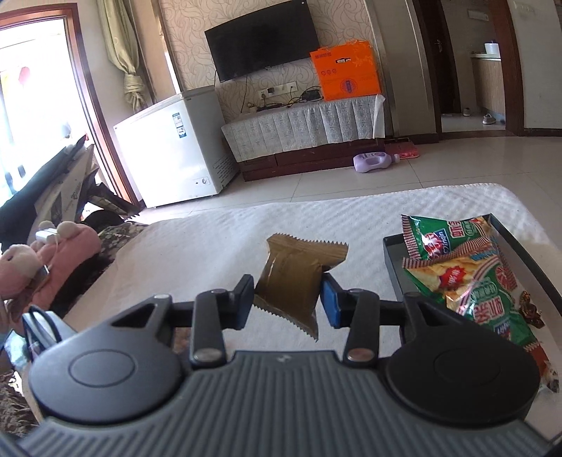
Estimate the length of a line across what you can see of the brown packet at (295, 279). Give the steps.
Real span: about 4.4 cm
Edge pixels: (282, 317), (309, 240)
Span in pixels = sqrt((309 - 282)^2 + (317 - 240)^2) = 82 px
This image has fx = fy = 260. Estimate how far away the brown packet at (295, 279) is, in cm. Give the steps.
Depth = focal length * real span / span in pixels = 260 * 4.4 / 82 = 14.0 cm
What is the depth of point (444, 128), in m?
2.193
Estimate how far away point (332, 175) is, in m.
1.817
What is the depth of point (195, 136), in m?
1.792
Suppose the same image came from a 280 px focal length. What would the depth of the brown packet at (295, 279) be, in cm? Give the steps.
Depth = focal length * real span / span in pixels = 280 * 4.4 / 82 = 15.0 cm
